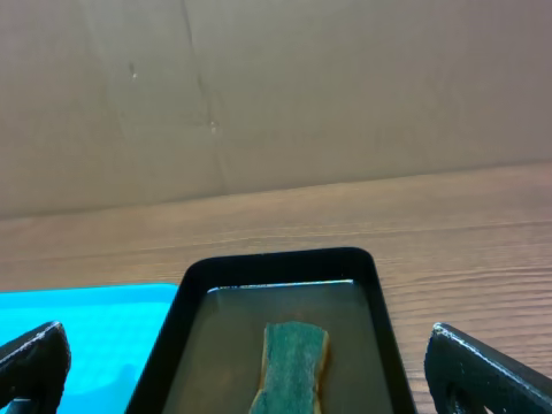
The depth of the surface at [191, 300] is 37.2 cm.
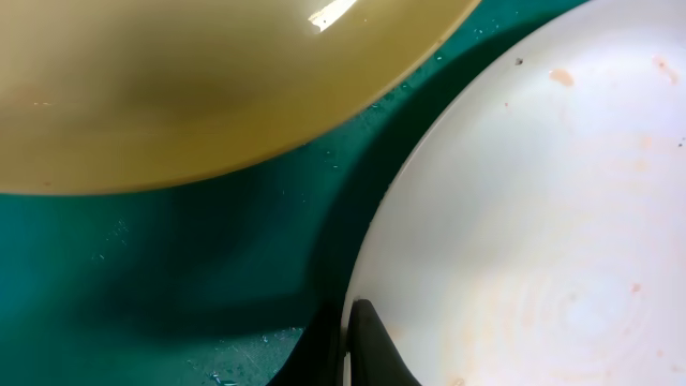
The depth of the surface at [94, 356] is 8.9 cm.
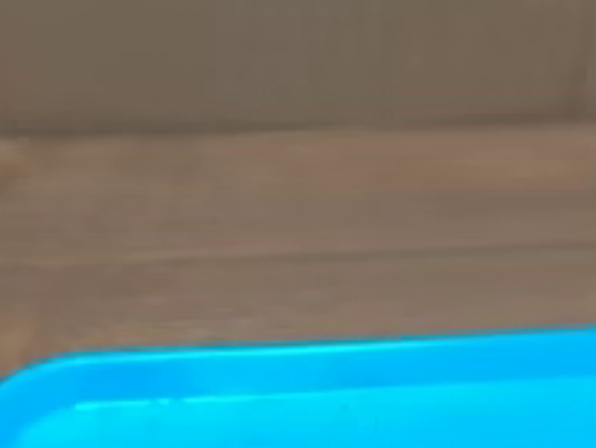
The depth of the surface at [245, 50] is 60.2 cm.
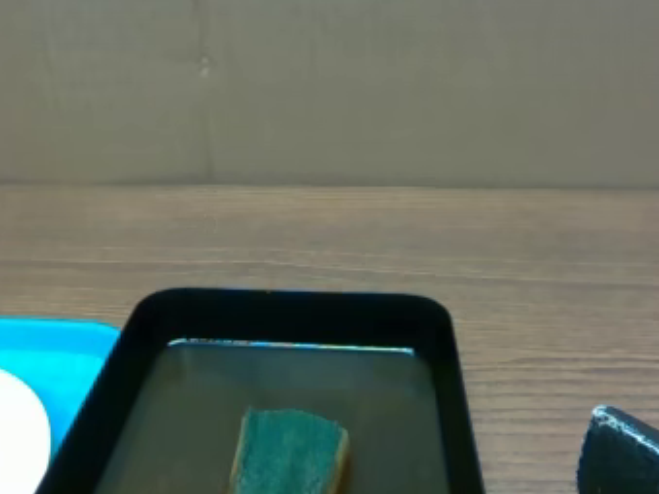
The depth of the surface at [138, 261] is 50.8 cm.
